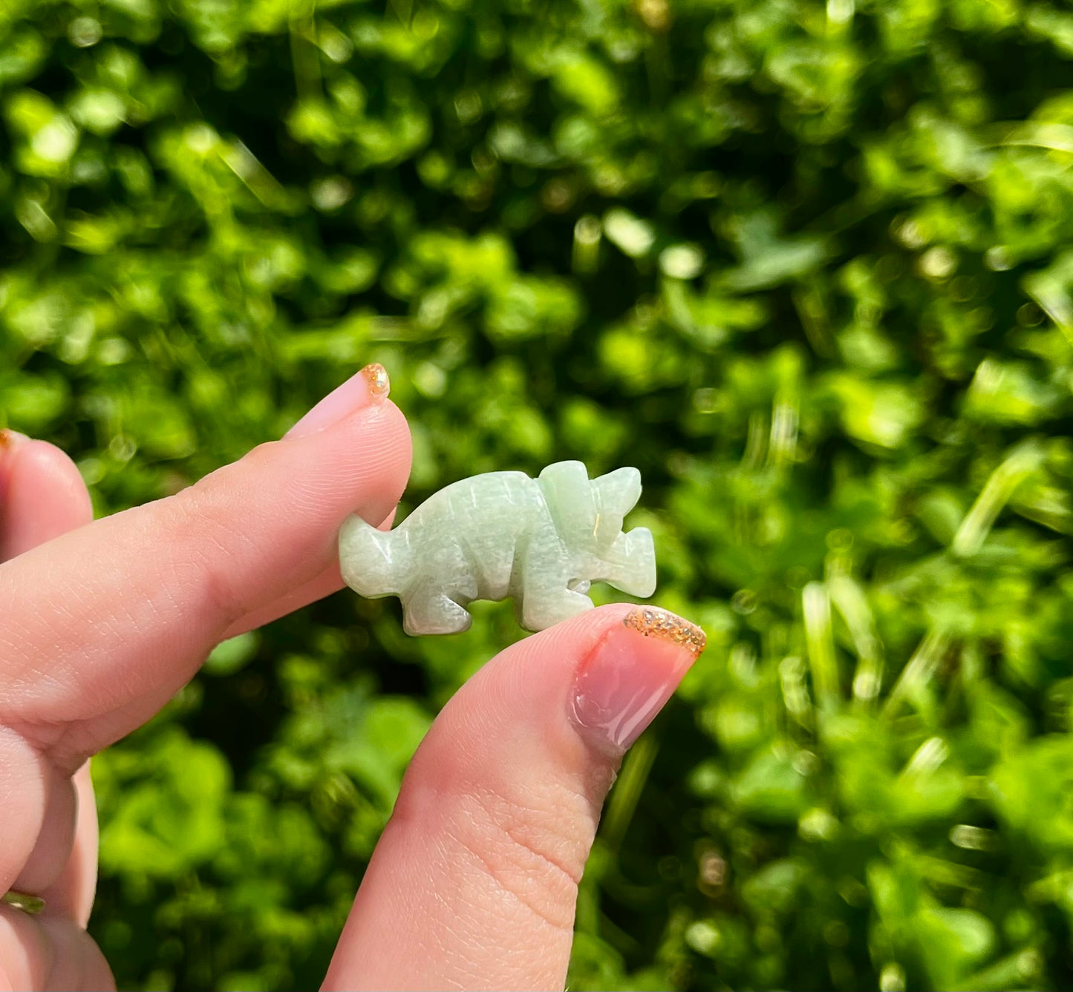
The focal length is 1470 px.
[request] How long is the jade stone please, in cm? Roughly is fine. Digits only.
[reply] 3
